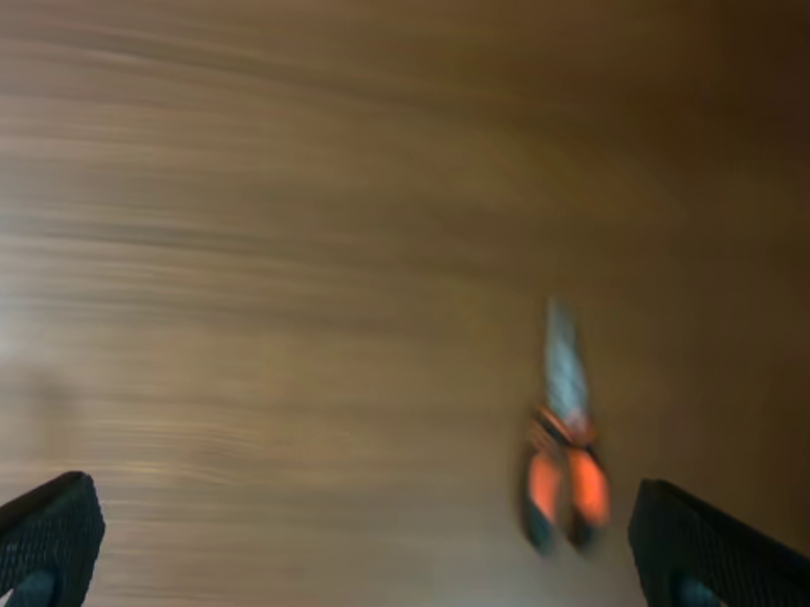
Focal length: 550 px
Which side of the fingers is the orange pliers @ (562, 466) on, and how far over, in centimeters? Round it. right by 14
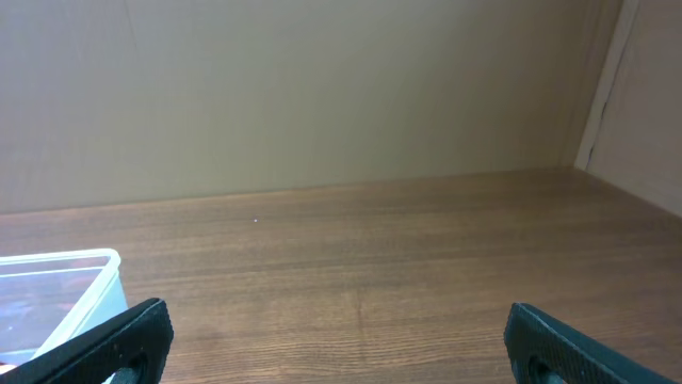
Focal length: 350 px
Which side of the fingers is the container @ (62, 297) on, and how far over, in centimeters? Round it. left by 25
